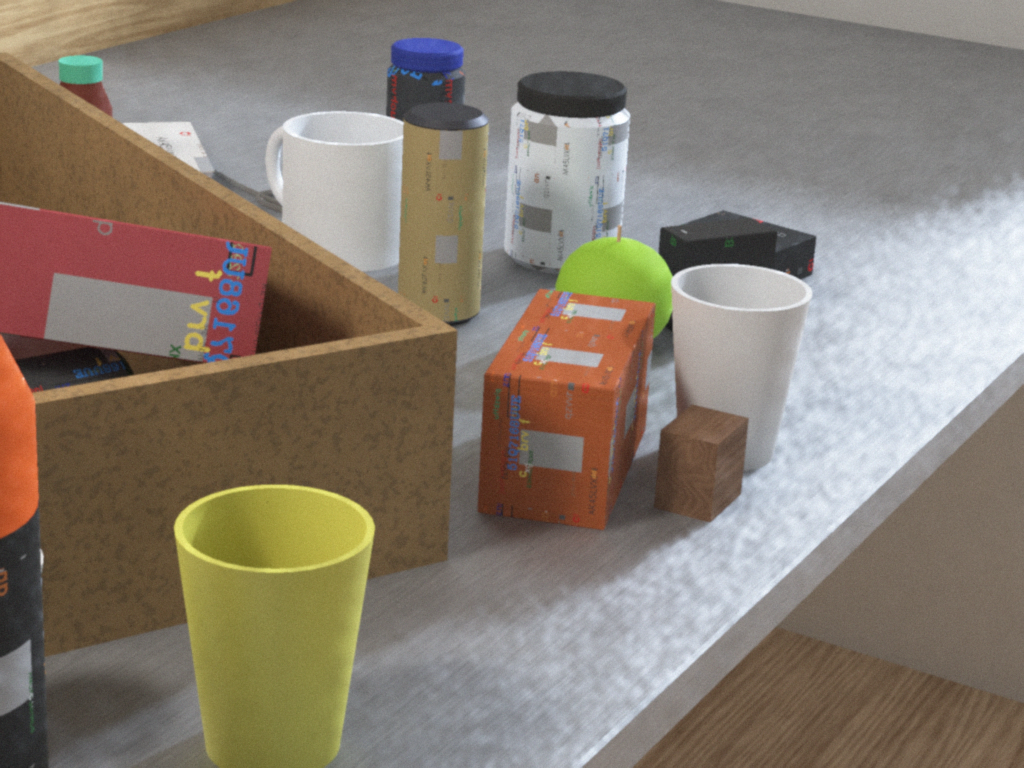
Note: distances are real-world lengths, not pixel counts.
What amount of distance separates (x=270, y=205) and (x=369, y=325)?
1.733ft

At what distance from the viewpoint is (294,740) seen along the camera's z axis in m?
0.81

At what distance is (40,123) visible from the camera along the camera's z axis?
1.36m

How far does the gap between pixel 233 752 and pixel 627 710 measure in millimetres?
174

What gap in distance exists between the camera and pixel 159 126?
64.45 inches

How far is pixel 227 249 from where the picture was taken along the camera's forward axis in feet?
3.18

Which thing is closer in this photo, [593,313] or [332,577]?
[332,577]

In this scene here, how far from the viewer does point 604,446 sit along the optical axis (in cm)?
103.0

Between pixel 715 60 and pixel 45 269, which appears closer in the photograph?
pixel 45 269

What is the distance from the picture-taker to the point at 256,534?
846 mm

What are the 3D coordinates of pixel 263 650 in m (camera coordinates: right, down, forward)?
(-0.095, 0.102, 0.790)

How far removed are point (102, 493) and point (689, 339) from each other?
0.35 meters

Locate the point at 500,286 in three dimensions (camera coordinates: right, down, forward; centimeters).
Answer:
(-0.8, -6.6, 138.8)

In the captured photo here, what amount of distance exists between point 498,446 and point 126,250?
214mm

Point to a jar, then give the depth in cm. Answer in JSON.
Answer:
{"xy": [564, 166], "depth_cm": 138.3}

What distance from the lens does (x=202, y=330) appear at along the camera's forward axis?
0.97m

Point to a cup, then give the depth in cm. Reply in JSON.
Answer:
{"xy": [273, 619], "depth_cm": 78.3}

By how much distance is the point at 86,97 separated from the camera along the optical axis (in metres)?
1.44

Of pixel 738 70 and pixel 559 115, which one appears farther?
pixel 738 70
